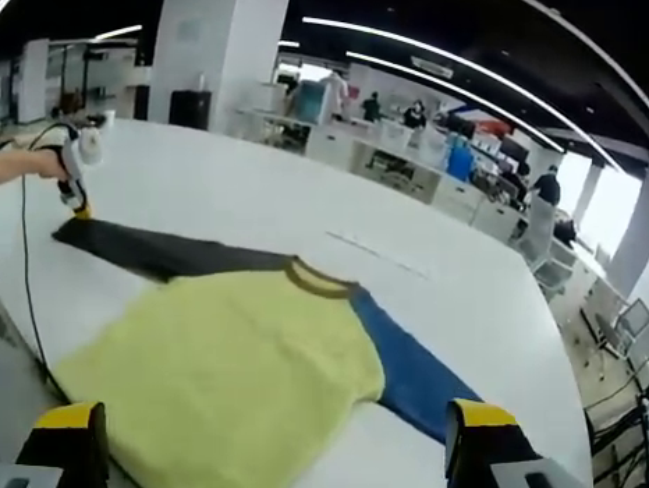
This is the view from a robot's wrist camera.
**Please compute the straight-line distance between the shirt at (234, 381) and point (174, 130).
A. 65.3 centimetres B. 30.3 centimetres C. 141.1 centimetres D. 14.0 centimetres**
C. 141.1 centimetres

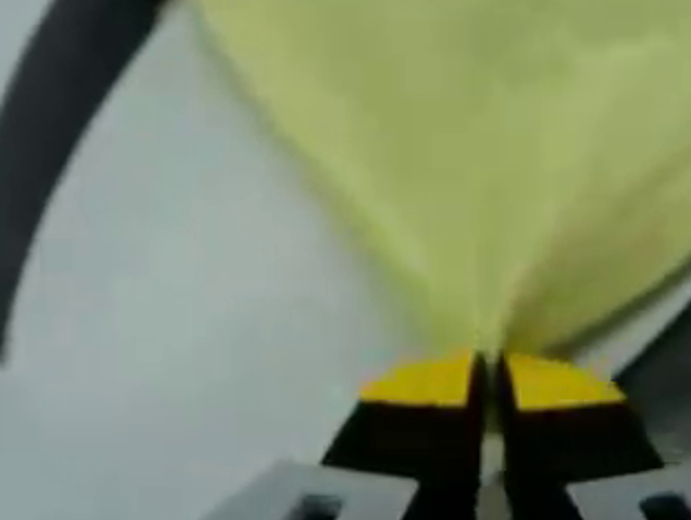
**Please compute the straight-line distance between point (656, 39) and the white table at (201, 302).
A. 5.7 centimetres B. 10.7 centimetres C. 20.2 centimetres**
C. 20.2 centimetres

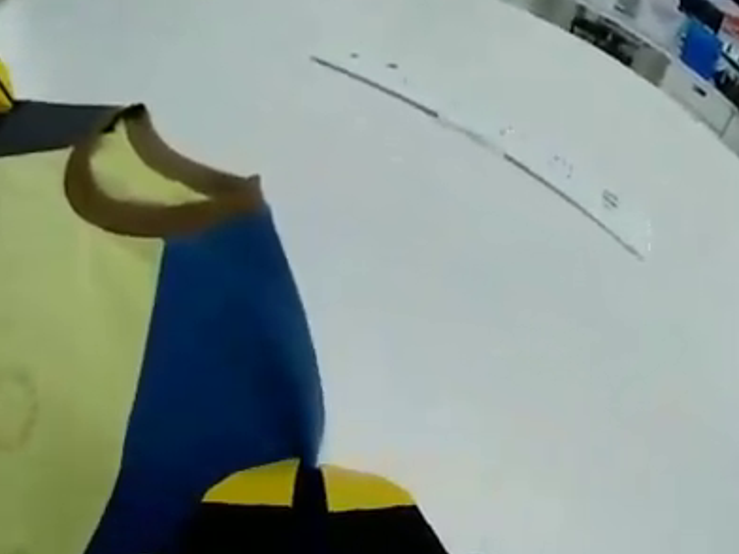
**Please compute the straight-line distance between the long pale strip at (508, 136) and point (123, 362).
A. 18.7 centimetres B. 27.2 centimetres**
B. 27.2 centimetres

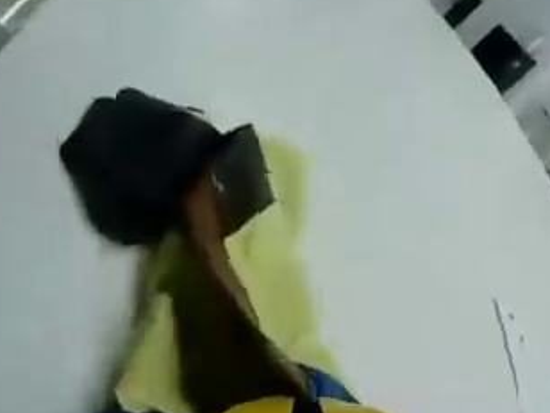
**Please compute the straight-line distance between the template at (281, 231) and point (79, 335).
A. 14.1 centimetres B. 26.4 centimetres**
A. 14.1 centimetres

